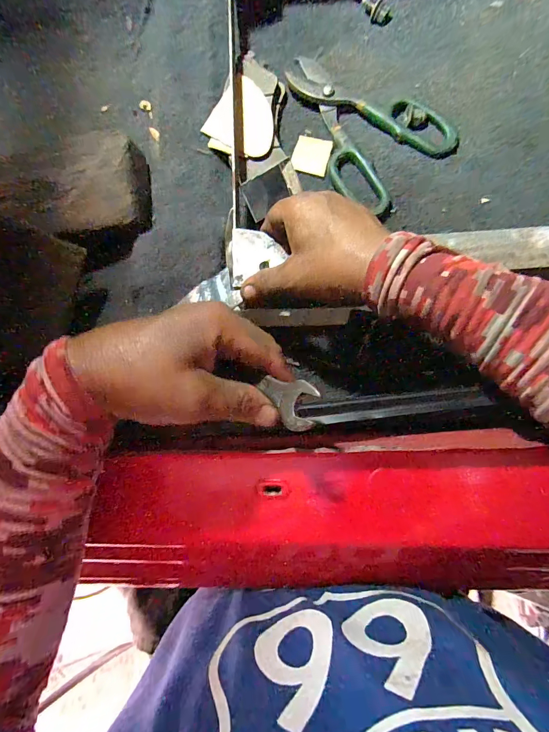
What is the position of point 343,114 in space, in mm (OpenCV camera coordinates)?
(76, -280, 401)

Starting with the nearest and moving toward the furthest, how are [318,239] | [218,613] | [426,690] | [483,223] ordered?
[426,690]
[318,239]
[218,613]
[483,223]

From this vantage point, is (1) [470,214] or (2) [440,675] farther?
(1) [470,214]

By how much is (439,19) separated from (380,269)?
0.41 metres

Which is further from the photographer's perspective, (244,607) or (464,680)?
(244,607)

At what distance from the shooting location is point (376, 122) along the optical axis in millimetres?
391

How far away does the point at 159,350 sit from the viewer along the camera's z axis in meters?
0.20

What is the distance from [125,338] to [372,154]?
0.34 m

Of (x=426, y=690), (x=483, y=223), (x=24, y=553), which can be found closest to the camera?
(x=426, y=690)

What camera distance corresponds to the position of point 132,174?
0.38m

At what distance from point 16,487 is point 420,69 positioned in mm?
536

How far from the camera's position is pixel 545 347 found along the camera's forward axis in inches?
7.46

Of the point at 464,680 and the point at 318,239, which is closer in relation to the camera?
the point at 464,680

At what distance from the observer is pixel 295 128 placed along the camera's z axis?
1.367 ft

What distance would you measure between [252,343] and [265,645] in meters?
0.19

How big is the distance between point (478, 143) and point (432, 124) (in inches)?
2.07

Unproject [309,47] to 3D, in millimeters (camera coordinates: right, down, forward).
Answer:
(42, -377, 427)

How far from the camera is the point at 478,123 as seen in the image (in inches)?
14.98

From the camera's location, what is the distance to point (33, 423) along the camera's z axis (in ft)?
0.60

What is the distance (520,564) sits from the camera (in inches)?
10.31

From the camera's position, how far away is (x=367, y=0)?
41.6 cm

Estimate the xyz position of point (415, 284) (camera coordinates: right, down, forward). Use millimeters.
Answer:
(83, -48, 213)

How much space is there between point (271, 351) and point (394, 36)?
0.44 m
